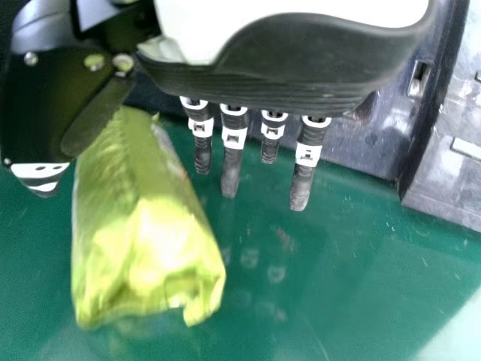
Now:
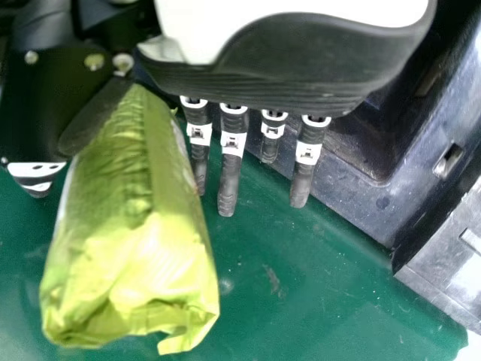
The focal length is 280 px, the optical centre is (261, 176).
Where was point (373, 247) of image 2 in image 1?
[376, 184]
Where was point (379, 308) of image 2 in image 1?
[397, 239]
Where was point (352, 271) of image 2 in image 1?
[359, 211]
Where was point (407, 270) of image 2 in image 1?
[411, 194]
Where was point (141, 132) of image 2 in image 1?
[123, 142]
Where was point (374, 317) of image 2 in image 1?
[392, 247]
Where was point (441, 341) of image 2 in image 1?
[469, 255]
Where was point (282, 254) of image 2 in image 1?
[287, 213]
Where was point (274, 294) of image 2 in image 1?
[286, 250]
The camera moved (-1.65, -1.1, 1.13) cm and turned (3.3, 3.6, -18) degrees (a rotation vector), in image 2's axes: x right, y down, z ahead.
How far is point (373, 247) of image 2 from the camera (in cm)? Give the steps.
In image 1: (376, 184)
Lens distortion: too large to triangulate
Estimated depth: about 20.2 cm
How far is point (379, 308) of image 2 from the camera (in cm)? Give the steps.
In image 1: (397, 239)
Lens distortion: too large to triangulate
Estimated depth: about 15.9 cm
